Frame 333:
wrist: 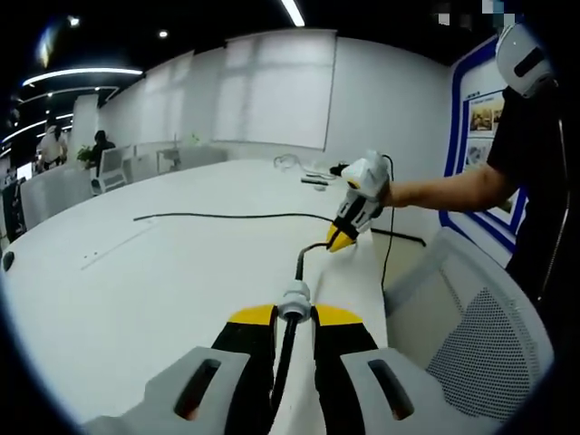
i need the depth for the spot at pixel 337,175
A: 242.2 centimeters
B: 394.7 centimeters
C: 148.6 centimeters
C
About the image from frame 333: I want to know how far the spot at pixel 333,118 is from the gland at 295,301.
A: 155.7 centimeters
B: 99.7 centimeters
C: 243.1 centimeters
C
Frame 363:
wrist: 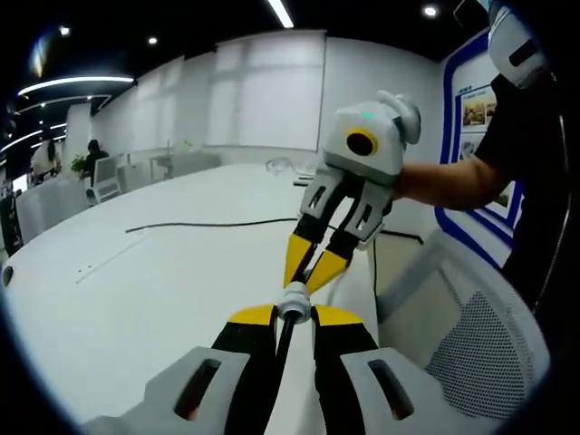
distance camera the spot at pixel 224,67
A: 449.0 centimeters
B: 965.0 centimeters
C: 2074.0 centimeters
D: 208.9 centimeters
D
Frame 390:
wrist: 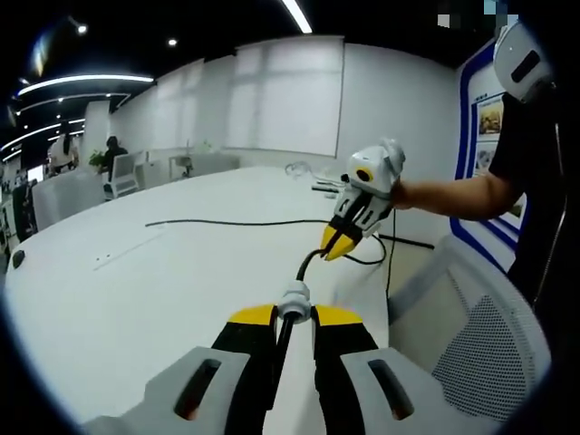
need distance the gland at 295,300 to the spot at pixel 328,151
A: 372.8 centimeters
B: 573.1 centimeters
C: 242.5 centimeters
C
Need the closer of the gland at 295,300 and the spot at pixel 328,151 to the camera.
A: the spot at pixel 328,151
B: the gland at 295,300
B
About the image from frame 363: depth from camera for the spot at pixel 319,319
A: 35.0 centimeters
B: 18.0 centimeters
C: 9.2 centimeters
C
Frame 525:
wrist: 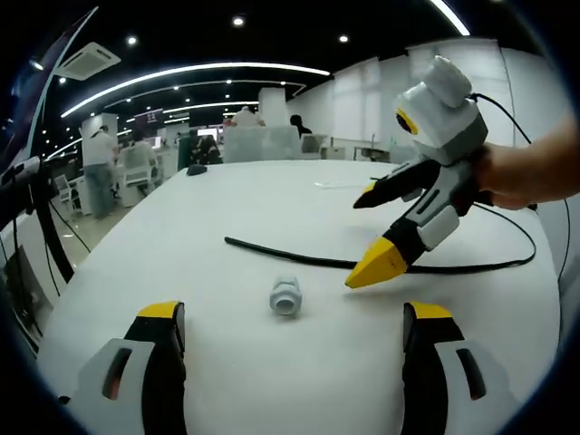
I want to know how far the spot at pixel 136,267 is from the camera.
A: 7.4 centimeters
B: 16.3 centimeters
B
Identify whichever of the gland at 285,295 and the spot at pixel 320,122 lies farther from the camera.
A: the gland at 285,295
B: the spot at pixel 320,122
B
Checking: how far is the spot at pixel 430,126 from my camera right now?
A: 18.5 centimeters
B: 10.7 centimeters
B
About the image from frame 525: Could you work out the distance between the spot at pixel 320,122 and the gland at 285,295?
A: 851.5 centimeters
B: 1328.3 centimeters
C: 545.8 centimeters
C
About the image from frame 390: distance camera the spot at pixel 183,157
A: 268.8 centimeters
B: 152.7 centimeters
A
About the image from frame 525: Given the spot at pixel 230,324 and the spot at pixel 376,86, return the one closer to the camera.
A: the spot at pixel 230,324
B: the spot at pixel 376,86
A
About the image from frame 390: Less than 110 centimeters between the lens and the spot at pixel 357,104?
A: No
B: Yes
A
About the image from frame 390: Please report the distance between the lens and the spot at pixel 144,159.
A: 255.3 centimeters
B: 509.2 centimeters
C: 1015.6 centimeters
A
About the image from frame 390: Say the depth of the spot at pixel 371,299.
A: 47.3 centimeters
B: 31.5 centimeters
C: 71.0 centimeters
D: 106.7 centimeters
B
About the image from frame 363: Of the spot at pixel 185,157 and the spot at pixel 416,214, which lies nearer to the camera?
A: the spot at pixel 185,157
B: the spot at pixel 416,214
A
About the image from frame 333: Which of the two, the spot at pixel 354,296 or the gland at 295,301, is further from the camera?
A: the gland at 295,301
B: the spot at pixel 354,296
B
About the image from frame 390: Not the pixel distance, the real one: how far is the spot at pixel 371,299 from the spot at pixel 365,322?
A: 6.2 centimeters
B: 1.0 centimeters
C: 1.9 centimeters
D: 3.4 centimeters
A
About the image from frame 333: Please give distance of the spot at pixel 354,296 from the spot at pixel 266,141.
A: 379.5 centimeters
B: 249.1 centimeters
B
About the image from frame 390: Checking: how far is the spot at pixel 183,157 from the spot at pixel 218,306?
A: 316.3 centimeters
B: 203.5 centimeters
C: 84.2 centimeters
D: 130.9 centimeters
A
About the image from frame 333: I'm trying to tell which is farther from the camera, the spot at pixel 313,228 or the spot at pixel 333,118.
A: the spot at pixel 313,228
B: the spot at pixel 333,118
B
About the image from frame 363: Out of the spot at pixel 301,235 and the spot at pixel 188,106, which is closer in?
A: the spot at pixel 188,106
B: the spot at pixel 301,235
B
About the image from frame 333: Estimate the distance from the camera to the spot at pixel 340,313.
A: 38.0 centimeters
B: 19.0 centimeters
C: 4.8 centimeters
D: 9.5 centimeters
D
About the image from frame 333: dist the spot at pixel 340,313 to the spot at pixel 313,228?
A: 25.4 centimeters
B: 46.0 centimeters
B
